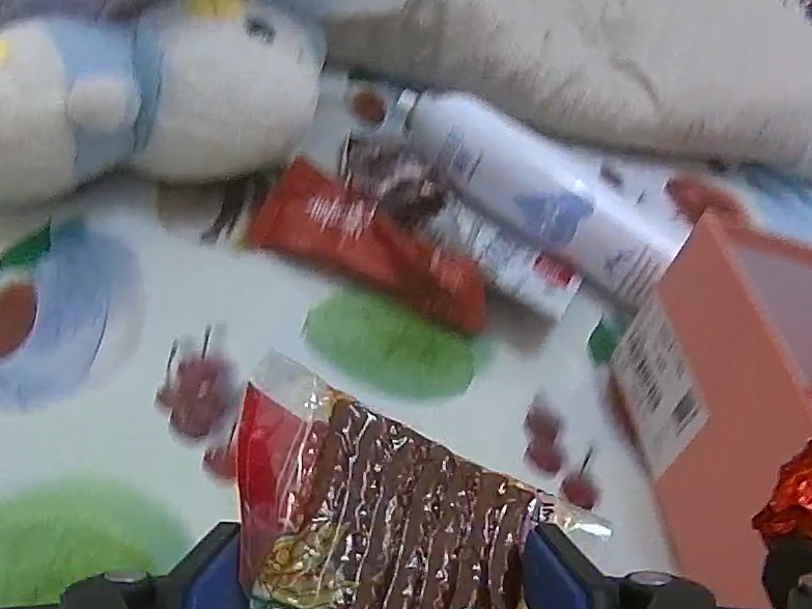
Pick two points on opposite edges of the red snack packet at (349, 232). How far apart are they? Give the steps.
Actual size ≈ 13.5 cm
Opposite edges: (262, 197), (486, 287)
Size in pixels = √((486 − 262)² + (287 − 197)²) = 241 px
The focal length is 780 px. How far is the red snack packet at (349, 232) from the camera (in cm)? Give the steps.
Depth = focal length × actual size ÷ size in pixels = 780 × 13.5 ÷ 241 = 43.7 cm
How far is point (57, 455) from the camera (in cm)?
30.6
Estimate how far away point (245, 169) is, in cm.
42.2
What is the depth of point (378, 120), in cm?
55.3
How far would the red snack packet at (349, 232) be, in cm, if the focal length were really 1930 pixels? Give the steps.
Depth = focal length × actual size ÷ size in pixels = 1930 × 13.5 ÷ 241 = 108.1 cm
